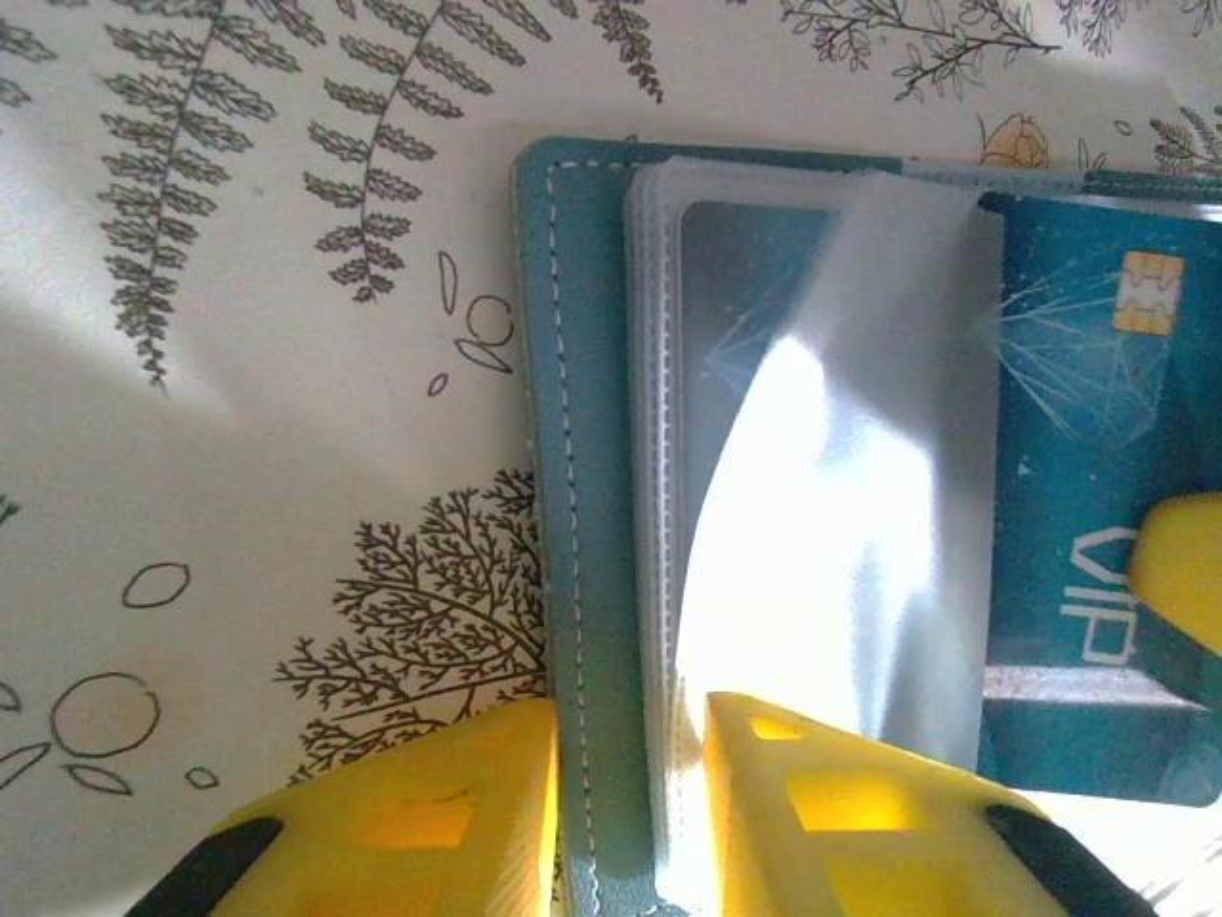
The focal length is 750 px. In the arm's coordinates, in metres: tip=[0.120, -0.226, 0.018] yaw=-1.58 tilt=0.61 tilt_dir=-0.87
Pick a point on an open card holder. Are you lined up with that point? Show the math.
Open card holder: at (583, 478)
Spot straight below the gripper: (631, 732)
Error right in the picture ~ -0.007 m
Error up in the picture ~ 0.032 m
Picture right, in the arm's axes = (cos(yaw), sin(yaw)) = (cos(-1.58), sin(-1.58)) = (-0.009, -1.000)
Picture up, in the arm's axes = (-sin(yaw), cos(yaw)) = (1.000, -0.009)
Move = error right * picture right + error up * picture up = -0.007 * (-0.009, -1.000) + 0.032 * (1.000, -0.009) = (0.032, 0.007) m
New position = tip + move = (0.120, -0.226) + (0.032, 0.007) = (0.152, -0.219) m
Distance to move = sqrt(0.032**2 + 0.007**2) = 0.033 m
Lined up (within 0.02 m)? 0.033 >= 0.02, so no
